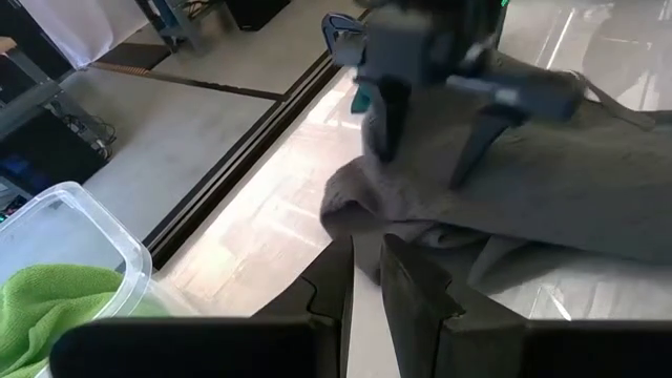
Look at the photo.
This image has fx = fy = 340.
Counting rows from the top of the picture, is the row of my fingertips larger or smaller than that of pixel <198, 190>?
The row number is larger for the fingertips.

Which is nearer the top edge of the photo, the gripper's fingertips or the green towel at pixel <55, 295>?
The gripper's fingertips are closer to the top edge than the green towel at pixel <55, 295>.

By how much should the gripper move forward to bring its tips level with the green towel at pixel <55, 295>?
Close to 0.135 metres.

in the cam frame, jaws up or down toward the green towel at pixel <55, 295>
Nudge it down.

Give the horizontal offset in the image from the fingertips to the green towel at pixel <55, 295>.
My estimate is 0.245 metres left.

